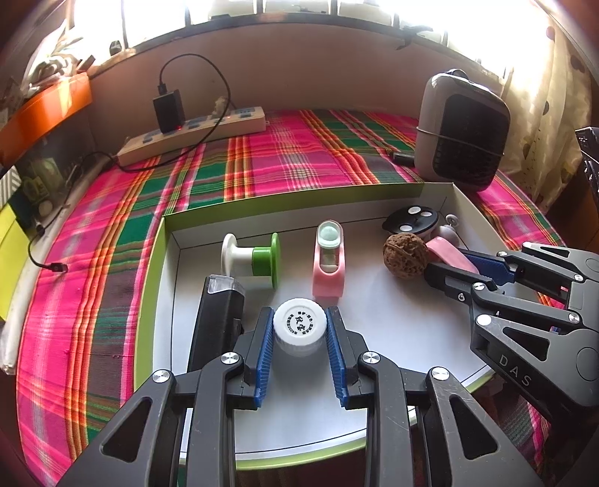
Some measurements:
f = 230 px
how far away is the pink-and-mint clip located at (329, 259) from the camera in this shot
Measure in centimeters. 13.4
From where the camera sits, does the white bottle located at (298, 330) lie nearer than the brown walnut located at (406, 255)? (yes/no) Yes.
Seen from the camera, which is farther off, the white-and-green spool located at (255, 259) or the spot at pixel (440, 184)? spot at pixel (440, 184)
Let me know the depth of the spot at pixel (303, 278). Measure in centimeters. 14.8
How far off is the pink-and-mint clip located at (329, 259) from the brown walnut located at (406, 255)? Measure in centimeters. 4.8
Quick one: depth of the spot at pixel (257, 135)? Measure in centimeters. 30.5
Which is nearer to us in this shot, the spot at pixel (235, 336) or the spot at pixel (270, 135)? spot at pixel (235, 336)
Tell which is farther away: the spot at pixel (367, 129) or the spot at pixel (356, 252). spot at pixel (367, 129)
